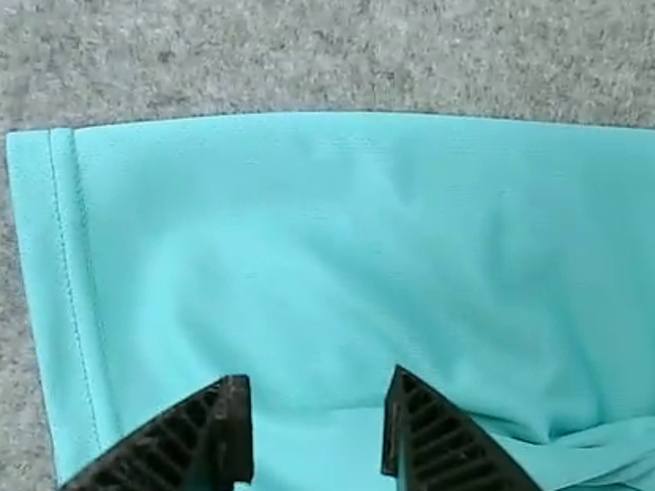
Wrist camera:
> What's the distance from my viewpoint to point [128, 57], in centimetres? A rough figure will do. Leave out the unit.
26
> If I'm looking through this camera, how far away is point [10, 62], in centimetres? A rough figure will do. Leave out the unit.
24
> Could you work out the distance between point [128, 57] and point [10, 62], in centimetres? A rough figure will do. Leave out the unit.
4
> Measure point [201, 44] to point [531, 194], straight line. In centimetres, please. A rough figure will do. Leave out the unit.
13
